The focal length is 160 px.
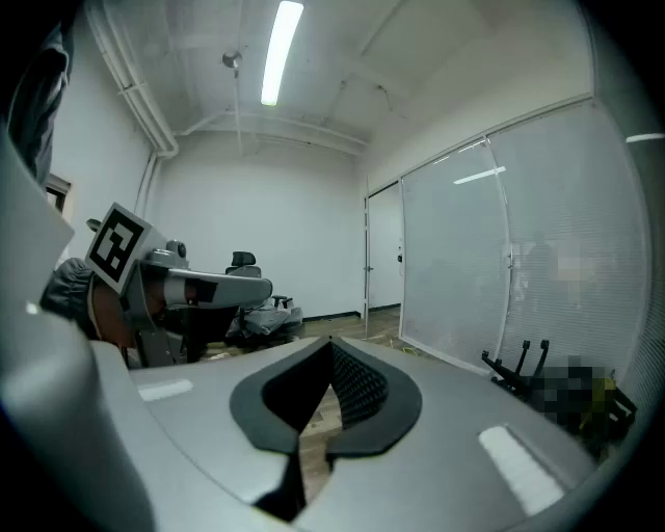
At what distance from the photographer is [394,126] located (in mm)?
1969

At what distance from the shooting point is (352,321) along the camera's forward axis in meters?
2.65

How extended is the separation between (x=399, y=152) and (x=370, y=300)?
8.085 feet

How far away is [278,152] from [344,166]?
1335mm

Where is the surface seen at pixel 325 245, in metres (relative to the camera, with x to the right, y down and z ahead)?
(-0.140, -0.292, 2.745)

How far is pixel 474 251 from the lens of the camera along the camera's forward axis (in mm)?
1180

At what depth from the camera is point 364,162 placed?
2.79 meters

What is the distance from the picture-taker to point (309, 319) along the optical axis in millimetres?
2584

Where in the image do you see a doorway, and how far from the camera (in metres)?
[381,260], 2.461 metres

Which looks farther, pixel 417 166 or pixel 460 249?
pixel 417 166

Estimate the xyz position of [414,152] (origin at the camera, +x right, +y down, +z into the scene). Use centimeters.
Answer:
(109.5, -150.1, 173.9)

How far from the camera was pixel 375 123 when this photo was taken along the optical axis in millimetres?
2230

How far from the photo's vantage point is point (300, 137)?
7.721ft

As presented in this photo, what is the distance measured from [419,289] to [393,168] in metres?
1.82

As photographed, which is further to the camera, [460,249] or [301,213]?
[301,213]

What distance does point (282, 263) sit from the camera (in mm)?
2452

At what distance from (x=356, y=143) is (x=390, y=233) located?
6.716 ft

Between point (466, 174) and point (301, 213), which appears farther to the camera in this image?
point (301, 213)
